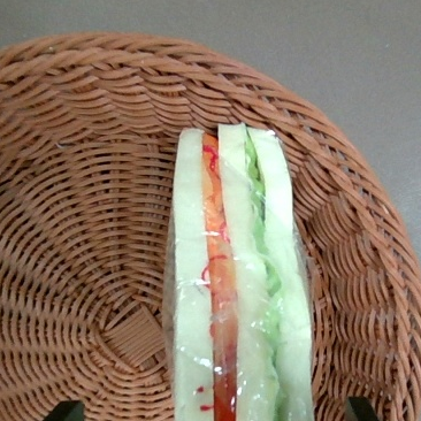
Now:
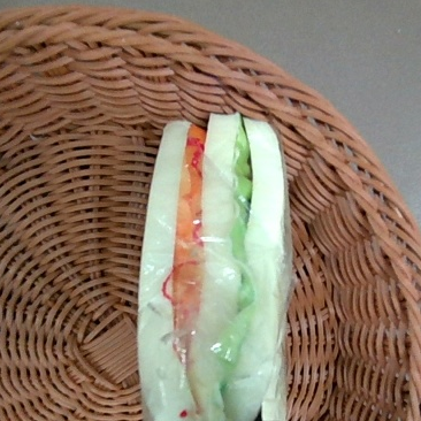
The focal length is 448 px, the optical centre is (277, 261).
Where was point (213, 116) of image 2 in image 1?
[221, 126]
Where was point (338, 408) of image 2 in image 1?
[336, 389]
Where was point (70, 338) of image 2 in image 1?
[93, 326]
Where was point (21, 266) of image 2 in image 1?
[49, 261]
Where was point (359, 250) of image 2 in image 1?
[351, 243]
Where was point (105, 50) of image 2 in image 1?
[126, 69]
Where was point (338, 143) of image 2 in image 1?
[331, 148]
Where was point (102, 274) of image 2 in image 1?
[122, 267]
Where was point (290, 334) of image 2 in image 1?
hidden
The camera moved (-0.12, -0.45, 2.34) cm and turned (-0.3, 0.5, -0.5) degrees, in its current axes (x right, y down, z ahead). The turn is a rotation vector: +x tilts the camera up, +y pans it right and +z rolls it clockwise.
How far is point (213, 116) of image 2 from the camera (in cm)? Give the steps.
Same point in image 1: (221, 126)
Lens distortion: small
With the camera's turn undone = (221, 126) rotated by (0.3, -0.5, 0.5) degrees = (218, 123)
Disparity in y = 123 − 116 = 7 px, too small to triangulate
Estimated depth ≈ 16.5 cm
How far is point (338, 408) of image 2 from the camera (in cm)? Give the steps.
Same point in image 1: (336, 389)
Lens distortion: small
With the camera's turn undone = (336, 389) rotated by (0.3, -0.5, 0.5) degrees = (331, 387)
Disparity in y = 387 − 408 = -21 px
Pixels from centre = 387 − 261 = 126 px
Depth = (focal length × move down − pixels from centre × move ahead) / disparity = (448 × (-0.45) − 126 × 2.34) / (-21) = (-201.6 − 294.84) / (-21) = -496.44 / (-21) = 23.6 cm
